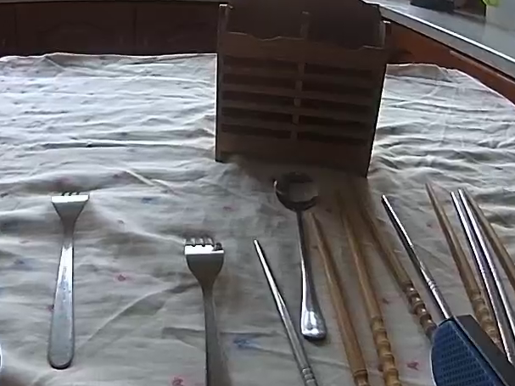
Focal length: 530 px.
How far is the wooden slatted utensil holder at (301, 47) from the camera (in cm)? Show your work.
Physical size ≈ 14.4 cm
Opposite edges: (217, 53), (384, 72)
Size in pixels = √((384 − 217)² + (72 − 53)²) = 168 px
Depth = focal length × physical size ÷ size in pixels = 530 × 14.4 ÷ 168 = 45.4 cm
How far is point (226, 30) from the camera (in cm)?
43.1
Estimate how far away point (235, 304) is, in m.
0.29
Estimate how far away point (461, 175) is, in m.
0.47
